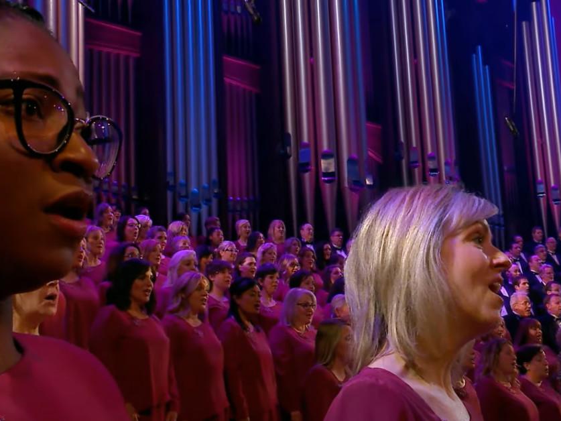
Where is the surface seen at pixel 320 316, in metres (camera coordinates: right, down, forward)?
(0.30, 0.79, 5.39)

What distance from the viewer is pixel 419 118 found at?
10.4 meters

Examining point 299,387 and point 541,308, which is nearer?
point 299,387

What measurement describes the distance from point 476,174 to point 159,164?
5492 millimetres

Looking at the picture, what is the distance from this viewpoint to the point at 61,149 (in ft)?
2.26

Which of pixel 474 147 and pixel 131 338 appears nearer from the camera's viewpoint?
pixel 131 338

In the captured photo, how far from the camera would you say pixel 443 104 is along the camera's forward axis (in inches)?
417

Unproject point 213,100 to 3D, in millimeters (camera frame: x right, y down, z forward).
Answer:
(-758, -1249, 8266)

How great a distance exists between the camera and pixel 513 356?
13.2ft

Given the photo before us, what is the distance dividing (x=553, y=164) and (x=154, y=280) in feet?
30.6

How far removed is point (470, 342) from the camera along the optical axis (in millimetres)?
1575

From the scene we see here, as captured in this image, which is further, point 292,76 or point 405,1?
point 405,1

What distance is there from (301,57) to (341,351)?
18.3 feet

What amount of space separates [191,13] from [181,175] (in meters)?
1.89

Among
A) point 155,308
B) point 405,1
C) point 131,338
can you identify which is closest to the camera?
point 131,338

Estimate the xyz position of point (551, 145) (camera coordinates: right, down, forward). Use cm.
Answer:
(456, -109, 1215)

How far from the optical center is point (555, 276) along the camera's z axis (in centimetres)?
848

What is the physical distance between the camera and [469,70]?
11.5m

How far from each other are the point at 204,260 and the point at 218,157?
298cm

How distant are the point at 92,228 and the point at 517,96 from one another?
31.8 ft

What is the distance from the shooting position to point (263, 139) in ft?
30.5

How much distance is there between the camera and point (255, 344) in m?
4.48

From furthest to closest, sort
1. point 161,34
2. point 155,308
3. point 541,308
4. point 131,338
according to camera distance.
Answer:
point 161,34
point 541,308
point 155,308
point 131,338
